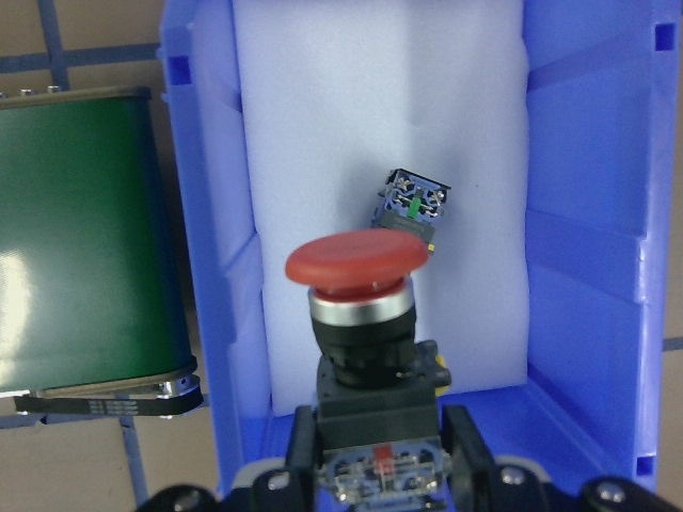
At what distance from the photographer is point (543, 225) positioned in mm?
303

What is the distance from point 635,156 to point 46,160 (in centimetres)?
28.4

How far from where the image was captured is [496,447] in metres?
0.293

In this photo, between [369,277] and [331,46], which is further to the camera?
[331,46]

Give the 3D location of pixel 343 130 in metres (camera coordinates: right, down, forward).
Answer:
(0.000, -0.076, 0.302)

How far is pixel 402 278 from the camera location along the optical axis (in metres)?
0.155

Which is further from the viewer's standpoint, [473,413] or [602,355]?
[473,413]

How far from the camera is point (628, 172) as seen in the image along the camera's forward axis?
22.7 cm

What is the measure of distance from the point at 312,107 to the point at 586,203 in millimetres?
163

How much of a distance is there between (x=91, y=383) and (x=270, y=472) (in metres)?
0.203

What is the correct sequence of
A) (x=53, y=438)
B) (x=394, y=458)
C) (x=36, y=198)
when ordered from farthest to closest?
(x=53, y=438)
(x=36, y=198)
(x=394, y=458)

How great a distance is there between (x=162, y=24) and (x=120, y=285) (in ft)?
0.466

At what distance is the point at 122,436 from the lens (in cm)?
35.8

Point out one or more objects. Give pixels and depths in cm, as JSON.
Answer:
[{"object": "yellow-capped button", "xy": [411, 208], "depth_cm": 28.4}, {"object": "red-capped button", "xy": [355, 267], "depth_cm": 14.6}]

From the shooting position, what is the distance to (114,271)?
0.872ft

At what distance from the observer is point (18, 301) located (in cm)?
26.6

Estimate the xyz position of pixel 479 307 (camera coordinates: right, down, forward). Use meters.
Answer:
(0.091, 0.034, 0.331)

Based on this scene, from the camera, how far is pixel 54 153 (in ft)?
0.826
